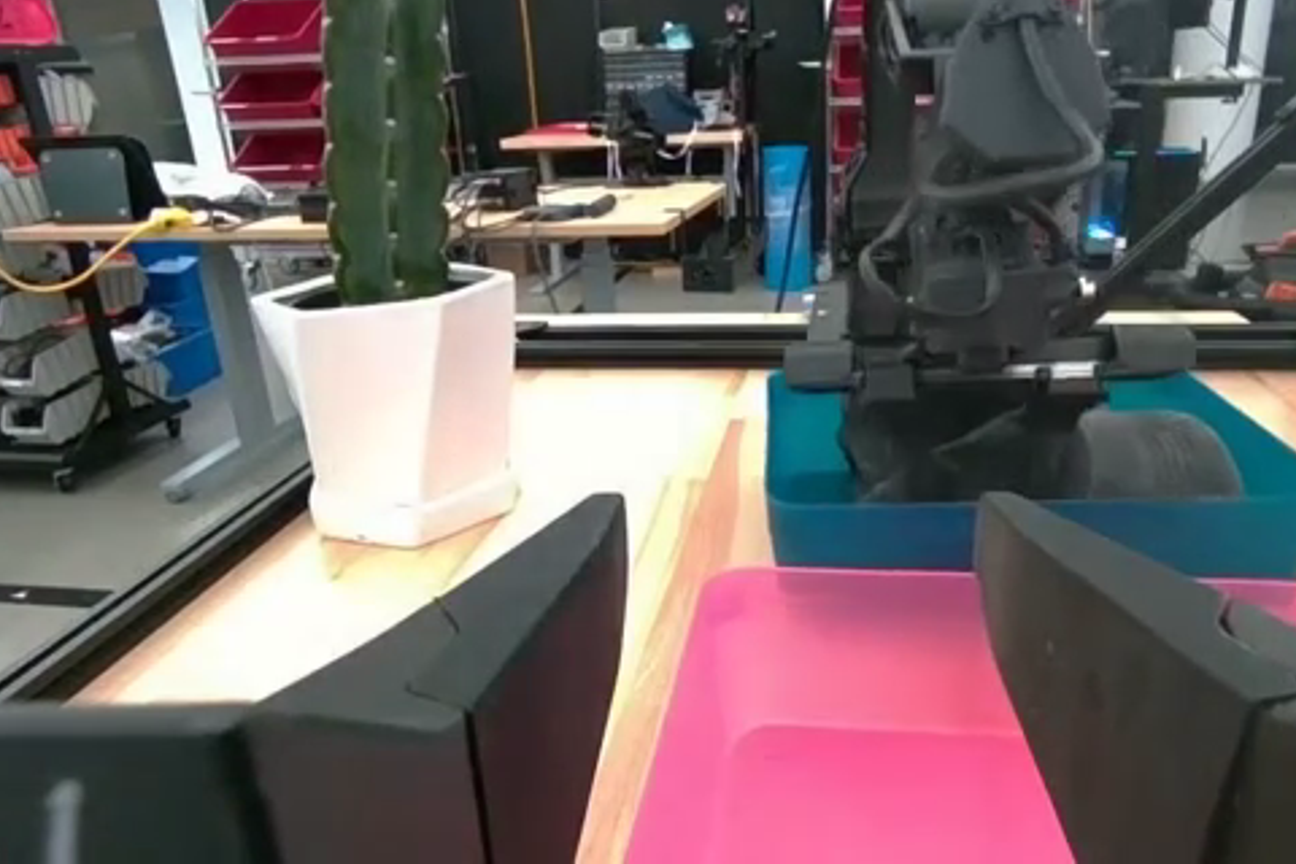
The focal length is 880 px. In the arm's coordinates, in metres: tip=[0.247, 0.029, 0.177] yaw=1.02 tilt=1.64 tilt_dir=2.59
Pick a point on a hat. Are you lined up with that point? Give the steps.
Hat: pixel (1156, 457)
Where the gripper would land if lowered straight down: below the picture
Error right in the picture: about 0.193 m
Error up in the picture: about 0.296 m
Picture right, in the arm's axes = (cos(yaw), sin(yaw)) = (cos(1.02), sin(1.02)) = (0.523, 0.852)
Picture up, in the arm's axes = (-sin(yaw), cos(yaw)) = (-0.852, 0.523)
Move = error right * picture right + error up * picture up = 0.193 * (0.523, 0.852) + 0.296 * (-0.852, 0.523) = (-0.151, 0.319) m
New position = tip + move = (0.247, 0.029) + (-0.151, 0.319) = (0.096, 0.348) m
Distance to move = sqrt((-0.151)^2 + 0.319^2) = 0.353 m
Lined up (within 0.02 m)? 0.353 >= 0.02, so no
